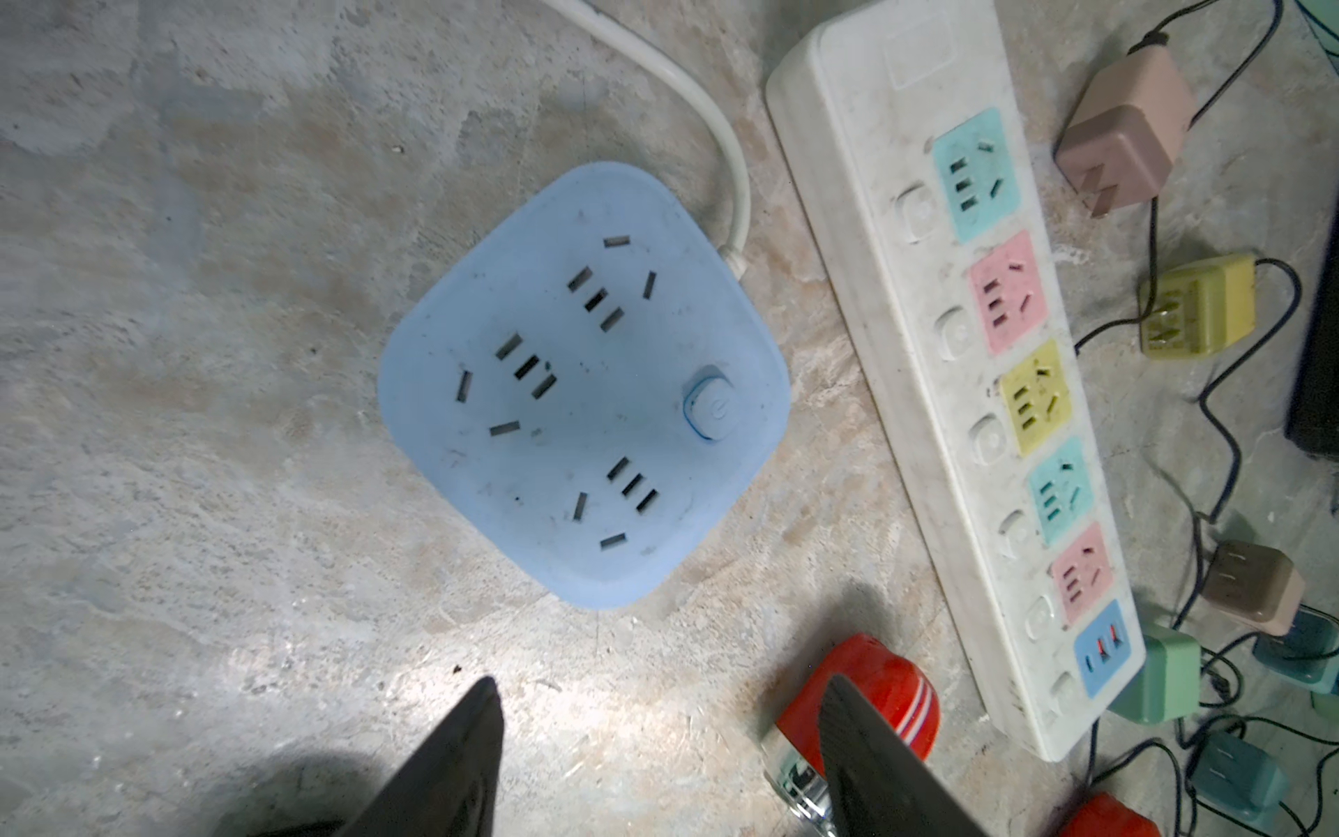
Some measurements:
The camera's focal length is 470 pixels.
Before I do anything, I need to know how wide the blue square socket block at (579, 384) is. 3.8 inches.
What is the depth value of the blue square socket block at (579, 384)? 4.9 inches.
